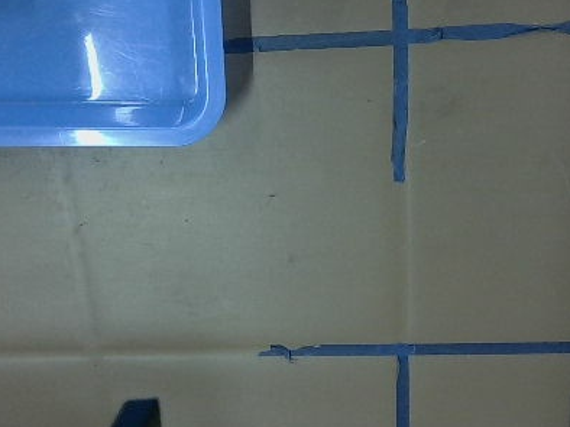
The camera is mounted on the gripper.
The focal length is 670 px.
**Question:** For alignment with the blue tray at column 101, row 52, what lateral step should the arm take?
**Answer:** 158 mm left

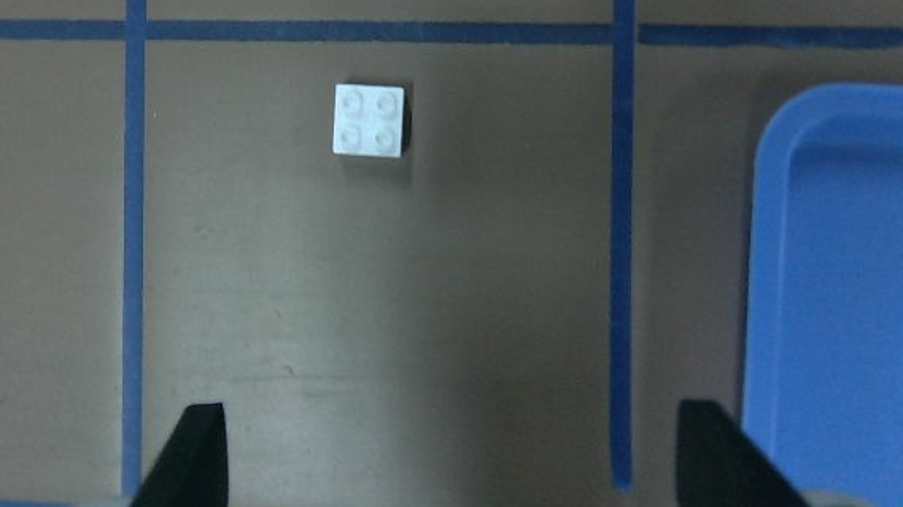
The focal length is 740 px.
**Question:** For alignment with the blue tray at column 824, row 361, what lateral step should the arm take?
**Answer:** 189 mm right

